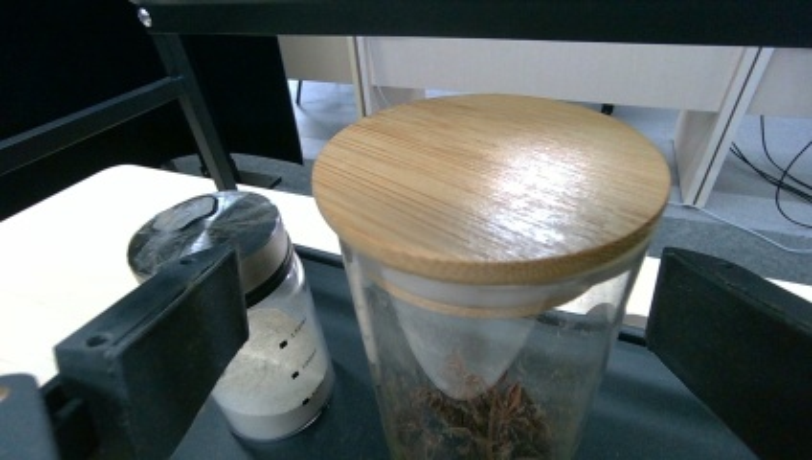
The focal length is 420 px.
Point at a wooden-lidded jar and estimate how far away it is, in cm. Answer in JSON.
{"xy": [491, 194], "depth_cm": 7.1}
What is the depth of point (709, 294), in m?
0.076
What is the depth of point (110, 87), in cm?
106.6
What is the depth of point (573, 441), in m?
0.108
